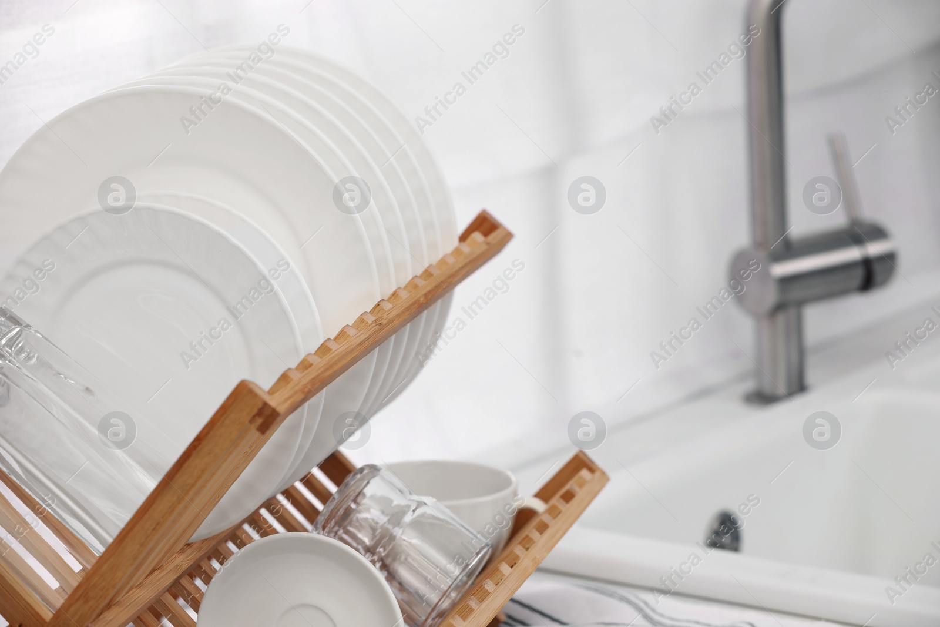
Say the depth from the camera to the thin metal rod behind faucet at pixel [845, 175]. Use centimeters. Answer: 100.5 centimeters
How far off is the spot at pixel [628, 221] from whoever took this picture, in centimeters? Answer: 98.4 centimeters
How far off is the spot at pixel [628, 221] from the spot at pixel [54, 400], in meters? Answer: 0.561 meters
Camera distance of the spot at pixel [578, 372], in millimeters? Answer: 960 millimeters
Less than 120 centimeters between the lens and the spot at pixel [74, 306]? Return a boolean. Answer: True
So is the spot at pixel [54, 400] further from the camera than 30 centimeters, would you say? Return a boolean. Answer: True
